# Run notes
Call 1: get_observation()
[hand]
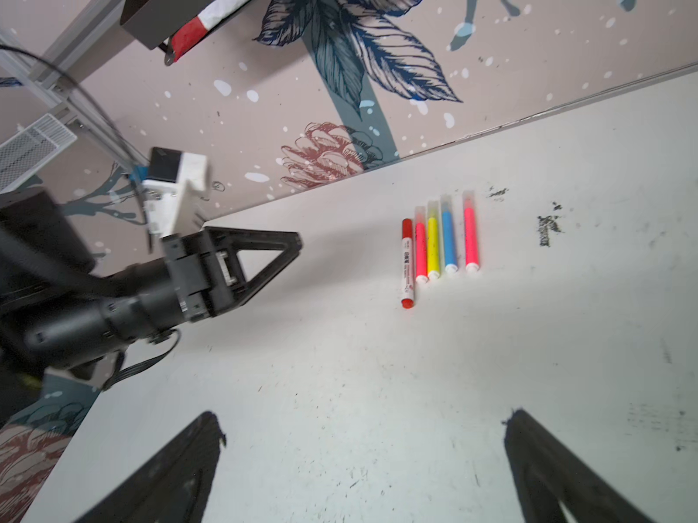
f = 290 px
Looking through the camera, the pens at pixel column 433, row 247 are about 0.405 m away.
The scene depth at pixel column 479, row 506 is 0.245 m.
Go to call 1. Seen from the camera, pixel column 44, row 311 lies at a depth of 0.224 m.
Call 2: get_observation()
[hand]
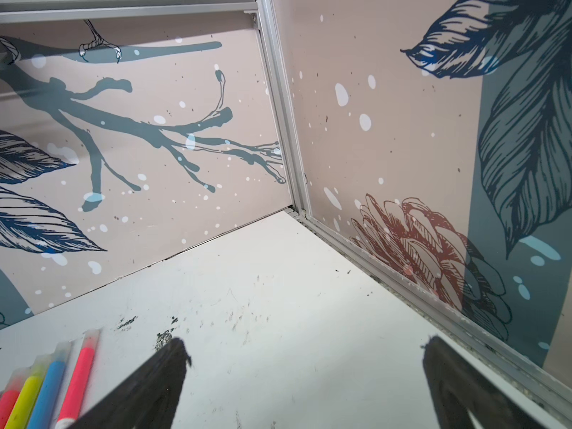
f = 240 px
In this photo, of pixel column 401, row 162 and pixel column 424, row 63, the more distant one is pixel column 401, row 162.
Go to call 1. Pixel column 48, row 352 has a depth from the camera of 0.223 m.
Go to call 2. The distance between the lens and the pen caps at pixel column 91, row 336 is 0.361 m.
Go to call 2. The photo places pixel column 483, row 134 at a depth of 0.205 m.
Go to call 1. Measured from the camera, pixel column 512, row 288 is 0.331 m away.
